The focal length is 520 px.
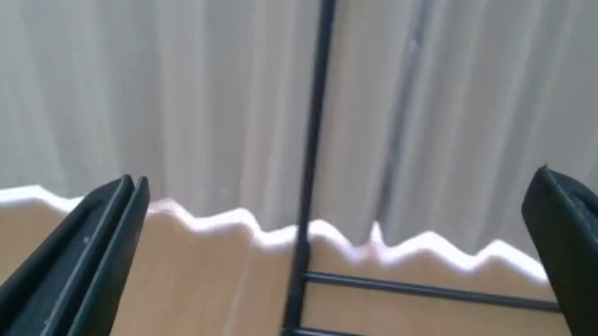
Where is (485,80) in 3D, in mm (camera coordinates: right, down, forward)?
(346, -163, 998)

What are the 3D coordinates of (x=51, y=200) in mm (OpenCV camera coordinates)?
(-612, 81, 1278)

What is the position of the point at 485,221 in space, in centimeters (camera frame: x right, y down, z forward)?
(40.2, 11.6, 113.3)

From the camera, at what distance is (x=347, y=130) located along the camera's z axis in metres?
1.103

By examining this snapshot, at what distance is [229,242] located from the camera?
119.7 centimetres

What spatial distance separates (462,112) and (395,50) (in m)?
0.192

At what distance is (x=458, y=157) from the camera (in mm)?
1087

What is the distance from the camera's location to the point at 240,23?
1.007 metres

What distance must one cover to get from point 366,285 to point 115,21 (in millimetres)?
733

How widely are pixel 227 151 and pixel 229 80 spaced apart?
0.167m

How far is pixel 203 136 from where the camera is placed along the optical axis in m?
1.126

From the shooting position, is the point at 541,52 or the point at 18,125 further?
the point at 18,125

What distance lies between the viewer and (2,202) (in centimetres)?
127.0

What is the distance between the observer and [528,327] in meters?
1.037

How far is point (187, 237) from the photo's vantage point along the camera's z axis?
1198mm

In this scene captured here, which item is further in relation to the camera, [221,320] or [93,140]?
[93,140]

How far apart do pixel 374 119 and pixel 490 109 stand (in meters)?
0.219

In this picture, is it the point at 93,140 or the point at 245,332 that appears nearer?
the point at 245,332

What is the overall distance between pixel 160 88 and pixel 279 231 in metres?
0.412

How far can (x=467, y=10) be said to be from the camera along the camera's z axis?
0.945 meters

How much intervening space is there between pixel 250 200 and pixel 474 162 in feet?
1.663
